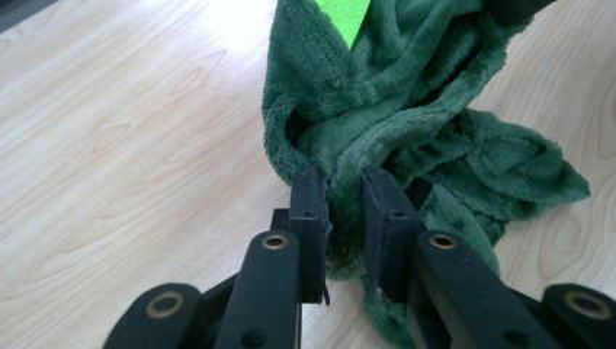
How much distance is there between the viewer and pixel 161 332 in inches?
1.95

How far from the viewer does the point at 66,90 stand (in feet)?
0.85

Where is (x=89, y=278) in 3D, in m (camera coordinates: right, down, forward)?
(-0.132, 0.063, 0.189)

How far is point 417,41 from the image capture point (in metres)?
0.11

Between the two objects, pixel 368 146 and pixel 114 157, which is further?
pixel 114 157

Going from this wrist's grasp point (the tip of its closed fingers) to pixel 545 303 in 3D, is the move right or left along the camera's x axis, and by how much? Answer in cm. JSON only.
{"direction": "right", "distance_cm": 3.2}

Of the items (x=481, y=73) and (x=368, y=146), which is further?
(x=481, y=73)

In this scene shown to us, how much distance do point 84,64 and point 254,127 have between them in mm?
170

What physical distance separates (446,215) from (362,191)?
0.09 metres

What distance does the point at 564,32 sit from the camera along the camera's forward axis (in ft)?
0.84

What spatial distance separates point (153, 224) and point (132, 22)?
206mm

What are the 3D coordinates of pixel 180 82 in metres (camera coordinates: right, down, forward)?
(-0.104, -0.075, 0.256)

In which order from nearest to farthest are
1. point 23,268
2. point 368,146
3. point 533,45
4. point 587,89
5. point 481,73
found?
point 368,146, point 481,73, point 23,268, point 587,89, point 533,45

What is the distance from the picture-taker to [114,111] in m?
0.24

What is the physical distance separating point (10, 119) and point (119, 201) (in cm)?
12.9

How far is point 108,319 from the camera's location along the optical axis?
17.9cm

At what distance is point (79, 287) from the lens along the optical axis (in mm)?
187

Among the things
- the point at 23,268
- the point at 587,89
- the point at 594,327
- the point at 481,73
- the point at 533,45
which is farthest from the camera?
the point at 533,45

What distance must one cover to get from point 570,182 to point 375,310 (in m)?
0.12

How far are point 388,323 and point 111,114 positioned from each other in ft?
0.80

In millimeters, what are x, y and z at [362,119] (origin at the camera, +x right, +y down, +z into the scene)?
(18, -18, 102)

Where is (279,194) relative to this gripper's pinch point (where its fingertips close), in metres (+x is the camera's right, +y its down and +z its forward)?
(-0.028, 0.005, 0.094)

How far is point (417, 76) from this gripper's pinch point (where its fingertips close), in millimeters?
56

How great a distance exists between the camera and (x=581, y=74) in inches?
9.34

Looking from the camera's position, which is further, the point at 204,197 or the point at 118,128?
the point at 118,128

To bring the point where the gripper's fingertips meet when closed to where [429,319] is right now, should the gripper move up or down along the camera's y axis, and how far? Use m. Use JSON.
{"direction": "down", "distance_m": 0.023}

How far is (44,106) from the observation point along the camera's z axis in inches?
9.89
